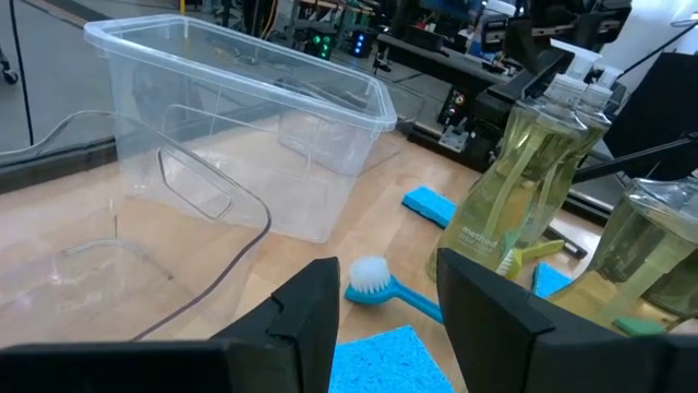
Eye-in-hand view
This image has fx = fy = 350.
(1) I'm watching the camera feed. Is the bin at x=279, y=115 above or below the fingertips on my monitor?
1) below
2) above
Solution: 2)
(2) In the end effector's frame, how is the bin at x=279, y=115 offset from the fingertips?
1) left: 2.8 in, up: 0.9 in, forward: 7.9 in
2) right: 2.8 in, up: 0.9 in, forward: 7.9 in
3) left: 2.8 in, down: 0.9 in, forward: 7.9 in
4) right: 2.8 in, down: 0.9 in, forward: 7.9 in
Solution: 1)
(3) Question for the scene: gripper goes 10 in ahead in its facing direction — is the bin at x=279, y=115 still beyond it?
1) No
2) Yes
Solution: 1)
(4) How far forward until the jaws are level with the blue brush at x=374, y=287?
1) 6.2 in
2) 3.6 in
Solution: 1)
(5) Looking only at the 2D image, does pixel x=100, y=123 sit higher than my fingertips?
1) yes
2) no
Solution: 1)
